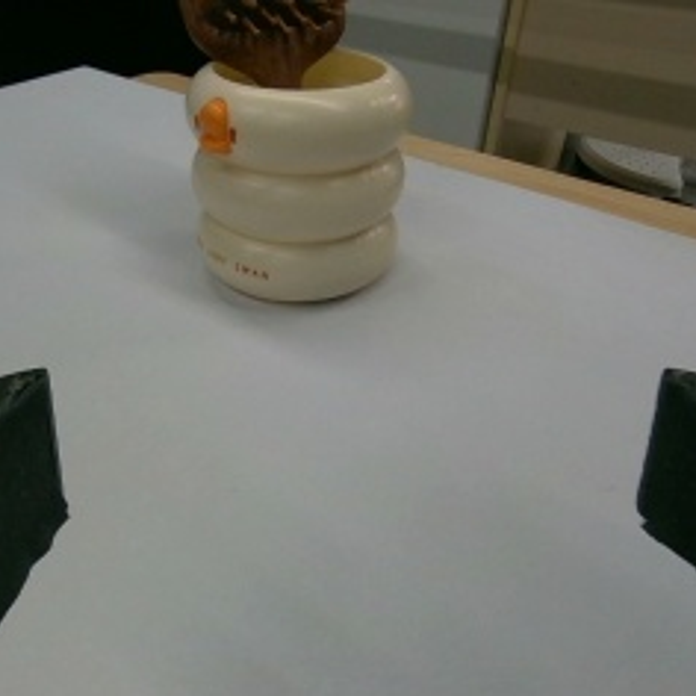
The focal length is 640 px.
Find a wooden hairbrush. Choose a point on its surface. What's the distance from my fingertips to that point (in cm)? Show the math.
Where the fingertips would meet: at (341, 390), depth: about 11.2 cm
Wooden hairbrush: at (266, 36), depth: about 27.9 cm
Ahead = object depth - fingertip depth = 27.9 - 11.2 = 16.7 cm
Right of the fingertips: about -1.9 cm
Down from the fingertips: about -14.4 cm
Straight-line distance = sqrt(ahead^2 + right^2 + down^2) = sqrt(16.7^2 + (-1.9)^2 + (-14.4)^2) = 22.1 cm
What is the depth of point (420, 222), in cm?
38.7
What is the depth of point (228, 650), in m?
0.18
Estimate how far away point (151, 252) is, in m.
0.35
